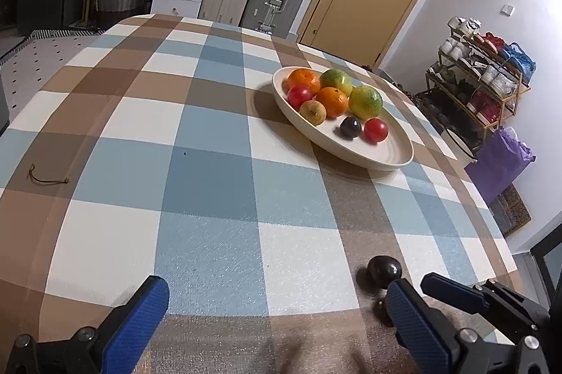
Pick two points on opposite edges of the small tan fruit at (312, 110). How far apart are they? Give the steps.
Actual size: about 2.9 cm
Edge pixels: (303, 103), (324, 120)
Apparent size = sqrt((324 - 303)^2 + (120 - 103)^2) = 27 px
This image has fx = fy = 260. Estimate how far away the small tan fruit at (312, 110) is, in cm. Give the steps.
Depth = focal length * actual size / apparent size = 260 * 2.9 / 27 = 27.9 cm
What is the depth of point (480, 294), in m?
0.146
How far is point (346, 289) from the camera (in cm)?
17.3
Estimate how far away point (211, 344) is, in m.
0.122
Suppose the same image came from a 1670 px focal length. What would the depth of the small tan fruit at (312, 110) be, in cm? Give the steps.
Depth = focal length * actual size / apparent size = 1670 * 2.9 / 27 = 179.4 cm
